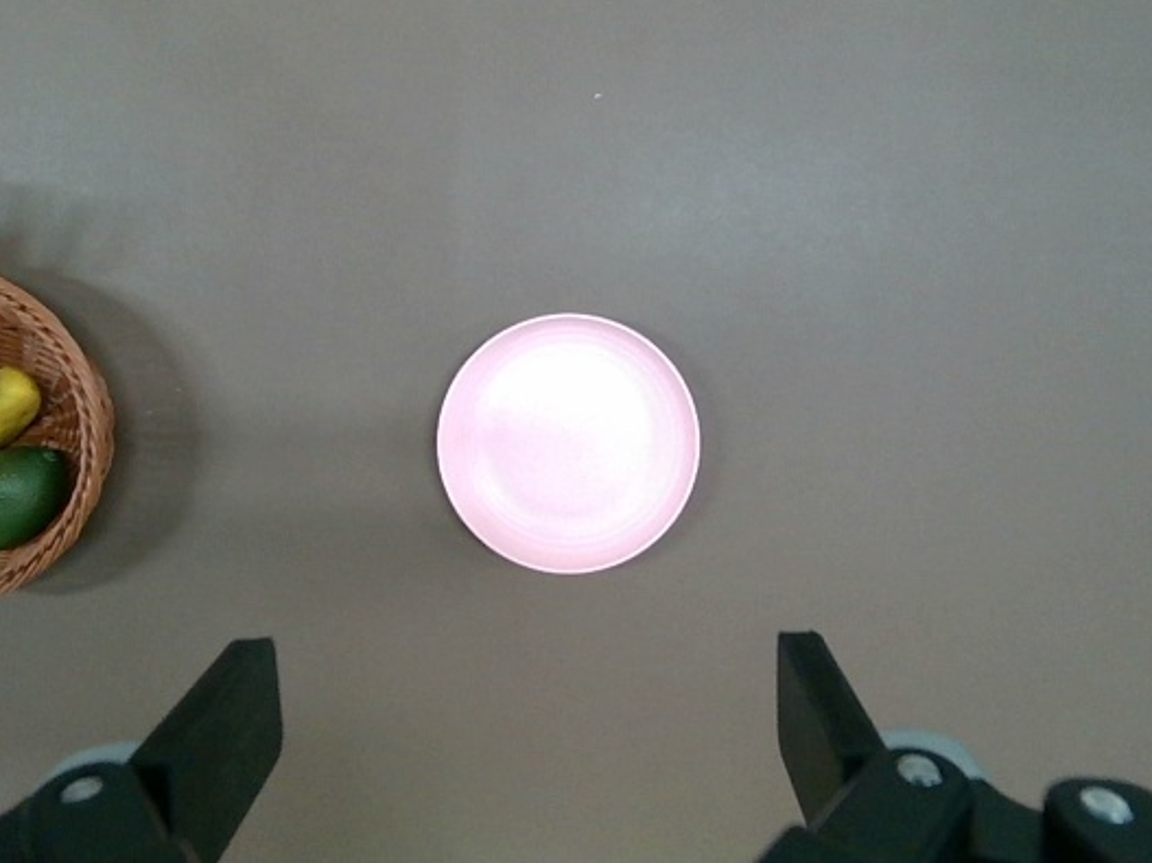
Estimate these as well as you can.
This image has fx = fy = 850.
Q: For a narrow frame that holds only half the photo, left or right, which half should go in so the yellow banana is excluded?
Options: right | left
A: right
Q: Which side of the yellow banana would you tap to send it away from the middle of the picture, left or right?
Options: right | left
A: right
